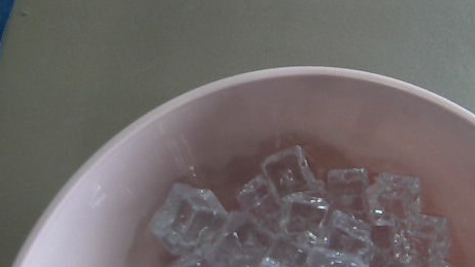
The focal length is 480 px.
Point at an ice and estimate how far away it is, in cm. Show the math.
Pixel: (187, 223)
Opposite edges: (163, 242), (211, 193)
Apparent size = √((211 - 163)² + (242 - 193)²) = 69 px
Actual size ≈ 2.9 cm
Depth = focal length × actual size / apparent size = 480 × 2.9 / 69 = 20.2 cm
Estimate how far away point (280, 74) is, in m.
0.170
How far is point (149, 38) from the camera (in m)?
0.276
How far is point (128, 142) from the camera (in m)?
0.166
